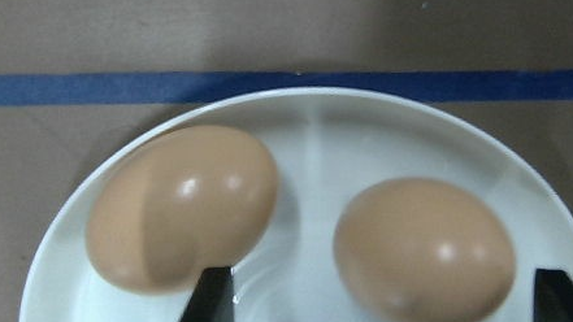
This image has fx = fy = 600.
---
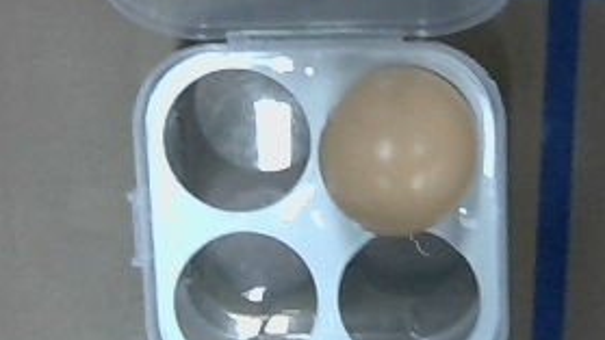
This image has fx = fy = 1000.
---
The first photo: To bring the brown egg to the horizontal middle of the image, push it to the left.
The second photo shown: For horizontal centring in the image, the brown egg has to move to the left.
